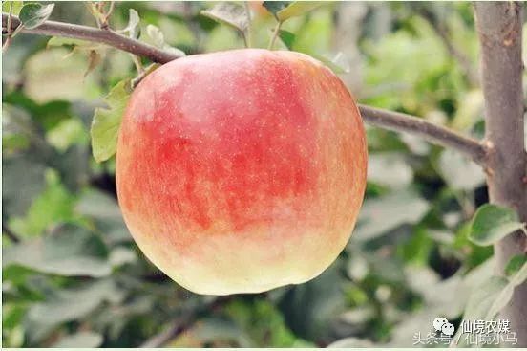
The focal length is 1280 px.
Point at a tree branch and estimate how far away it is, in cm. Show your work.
Pixel: (368, 113)
Edges: (2, 17), (483, 147)
Apparent span = √((483 − 2)² + (147 − 17)²) = 498 px
Actual span ≈ 18.5 cm
Depth = focal length × actual span ÷ apparent span = 1280 × 18.5 ÷ 498 = 47.6 cm
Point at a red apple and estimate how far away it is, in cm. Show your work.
Pixel: (241, 169)
Edges: (122, 209), (363, 129)
Apparent span = √((363 − 122)² + (209 − 129)²) = 254 px
Actual span ≈ 8.4 cm
Depth = focal length × actual span ÷ apparent span = 1280 × 8.4 ÷ 254 = 42.3 cm
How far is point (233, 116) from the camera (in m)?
0.415
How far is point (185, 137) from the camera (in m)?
0.418
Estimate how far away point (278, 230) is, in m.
0.418
